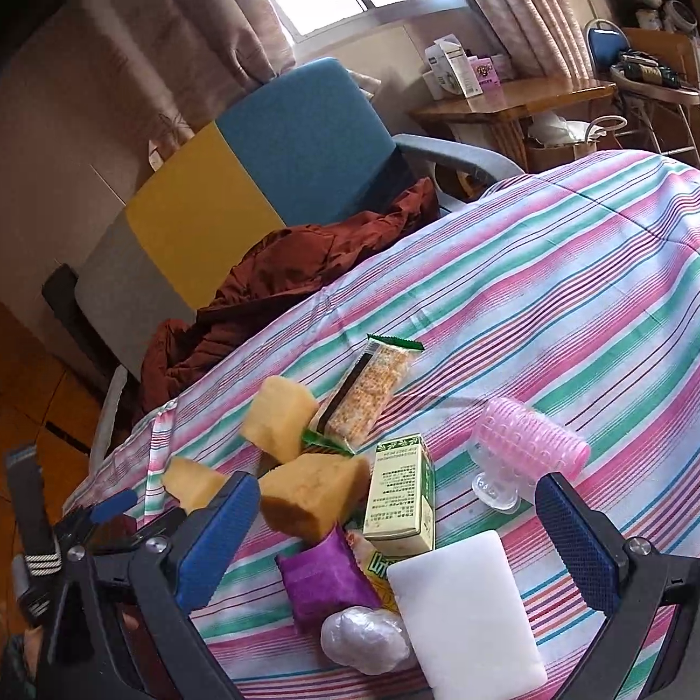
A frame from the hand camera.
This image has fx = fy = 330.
Quick question, how long is the cracker packet near (345, 417)?
A) 10.4 centimeters B) 16.8 centimeters C) 27.2 centimeters D) 6.4 centimeters
Answer:
A) 10.4 centimeters
Which is closer to where the photo was taken from, the cracker packet near (345, 417) or the small carton near (399, 509)?
A) the small carton B) the cracker packet
Answer:
A) the small carton
depth from camera for the sponge near (283, 407)
A) 27.1 centimeters B) 12.8 centimeters C) 6.1 centimeters D) 2.9 centimeters
Answer:
A) 27.1 centimeters
